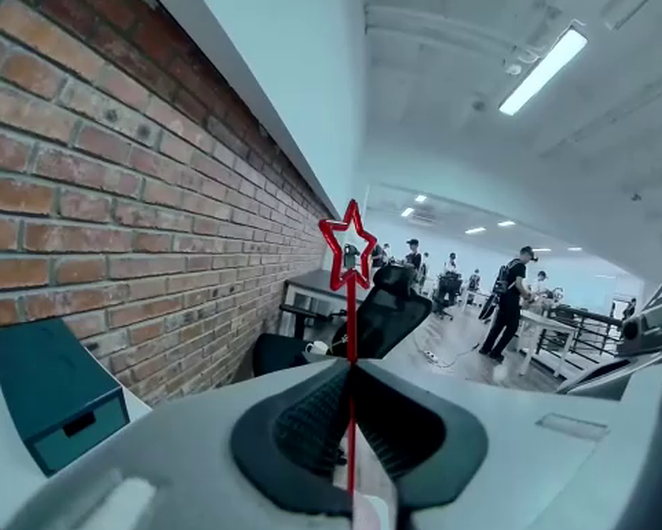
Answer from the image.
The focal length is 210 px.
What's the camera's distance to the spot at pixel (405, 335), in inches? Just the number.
37.2
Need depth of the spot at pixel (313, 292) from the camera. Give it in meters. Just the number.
1.470
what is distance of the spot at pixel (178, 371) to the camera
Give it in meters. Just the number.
0.580
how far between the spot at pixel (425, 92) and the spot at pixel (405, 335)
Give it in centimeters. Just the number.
263.7
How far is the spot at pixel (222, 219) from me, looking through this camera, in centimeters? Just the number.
67.4
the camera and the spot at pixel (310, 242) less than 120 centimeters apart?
no
